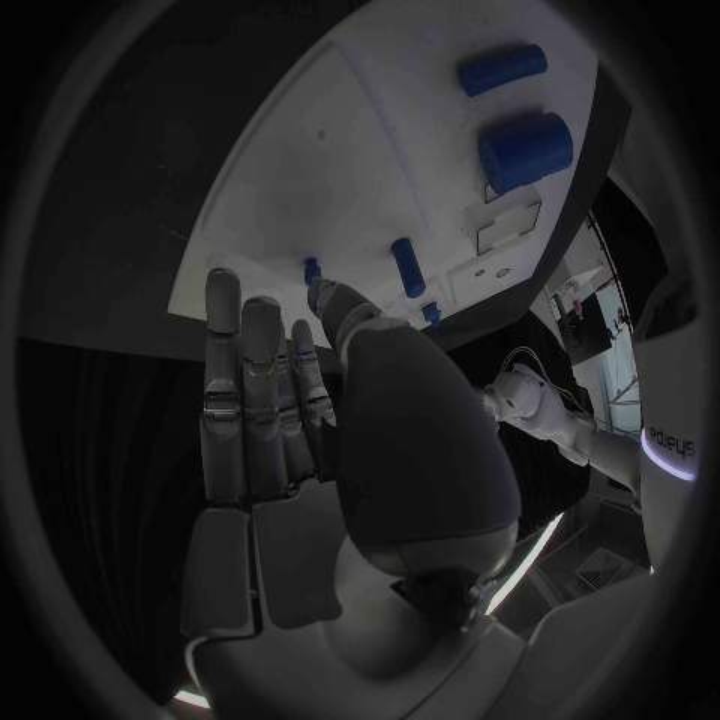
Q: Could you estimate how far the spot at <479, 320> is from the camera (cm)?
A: approx. 45.6 cm
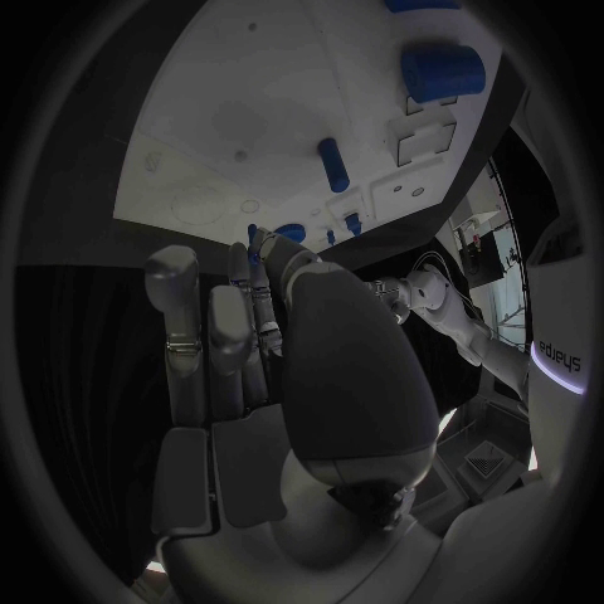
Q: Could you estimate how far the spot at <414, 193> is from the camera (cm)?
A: approx. 21.5 cm
